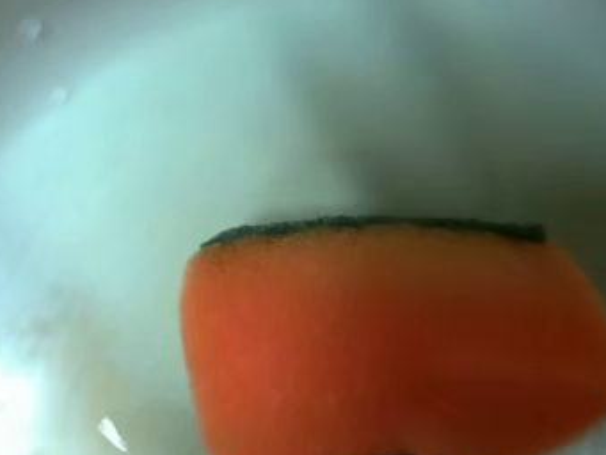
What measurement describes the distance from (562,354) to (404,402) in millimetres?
31

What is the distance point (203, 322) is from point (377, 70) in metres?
0.050

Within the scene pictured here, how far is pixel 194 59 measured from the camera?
3.61 inches

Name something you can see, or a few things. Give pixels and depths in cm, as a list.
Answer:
- orange sponge (393, 370): 9.3 cm

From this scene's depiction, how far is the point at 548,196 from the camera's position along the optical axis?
0.100 meters

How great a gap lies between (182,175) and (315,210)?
0.074 ft

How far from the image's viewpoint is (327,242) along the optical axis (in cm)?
9.8

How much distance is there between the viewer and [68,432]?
10.1 centimetres

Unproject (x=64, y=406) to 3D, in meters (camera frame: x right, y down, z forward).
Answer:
(-0.040, 0.030, 0.100)

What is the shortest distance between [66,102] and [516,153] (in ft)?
0.240

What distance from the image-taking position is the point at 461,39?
93 mm

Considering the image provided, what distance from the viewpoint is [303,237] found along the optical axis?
0.098 metres

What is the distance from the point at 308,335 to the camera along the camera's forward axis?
3.71 inches

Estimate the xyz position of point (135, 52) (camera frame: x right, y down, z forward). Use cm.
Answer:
(-2.5, -2.6, 9.0)

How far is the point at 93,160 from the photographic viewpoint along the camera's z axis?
3.71 inches
